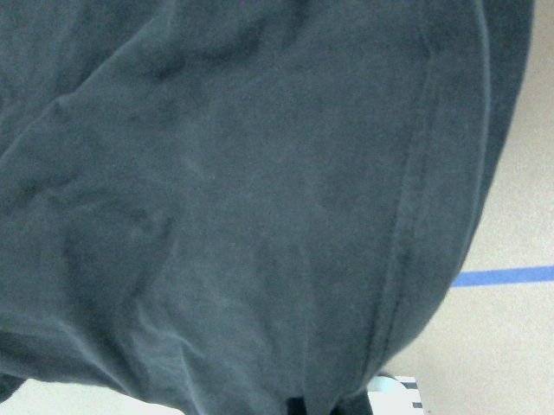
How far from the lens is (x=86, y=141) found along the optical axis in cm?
23.4

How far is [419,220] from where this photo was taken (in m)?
0.173

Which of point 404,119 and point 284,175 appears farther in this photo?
point 284,175

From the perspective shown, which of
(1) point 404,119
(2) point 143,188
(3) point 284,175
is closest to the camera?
(1) point 404,119

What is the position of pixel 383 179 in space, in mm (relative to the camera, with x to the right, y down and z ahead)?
(48, -12, 183)

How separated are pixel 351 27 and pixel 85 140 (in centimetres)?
16.1

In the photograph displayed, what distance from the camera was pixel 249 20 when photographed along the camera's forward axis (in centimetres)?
19.1

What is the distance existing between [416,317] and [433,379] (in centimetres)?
13.2

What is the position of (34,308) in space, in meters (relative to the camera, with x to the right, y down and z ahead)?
(-0.144, 0.060, 0.235)

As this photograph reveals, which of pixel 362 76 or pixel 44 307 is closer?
pixel 362 76

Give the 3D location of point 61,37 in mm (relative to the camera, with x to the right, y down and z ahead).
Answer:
(-129, -100, 236)

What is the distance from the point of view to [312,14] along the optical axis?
0.186m

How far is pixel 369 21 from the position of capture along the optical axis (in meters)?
0.178

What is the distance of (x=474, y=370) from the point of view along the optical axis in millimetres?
268

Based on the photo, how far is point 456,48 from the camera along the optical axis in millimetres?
172

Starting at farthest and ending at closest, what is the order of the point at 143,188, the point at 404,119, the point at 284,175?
the point at 143,188, the point at 284,175, the point at 404,119

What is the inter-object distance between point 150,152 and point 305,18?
0.111m

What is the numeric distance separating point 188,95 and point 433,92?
4.84 inches

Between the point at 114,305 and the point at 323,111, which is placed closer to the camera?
the point at 323,111

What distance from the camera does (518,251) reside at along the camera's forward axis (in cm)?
22.3

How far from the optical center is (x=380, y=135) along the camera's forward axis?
18.4cm

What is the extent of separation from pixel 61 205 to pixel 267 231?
132mm

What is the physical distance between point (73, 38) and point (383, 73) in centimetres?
17.9
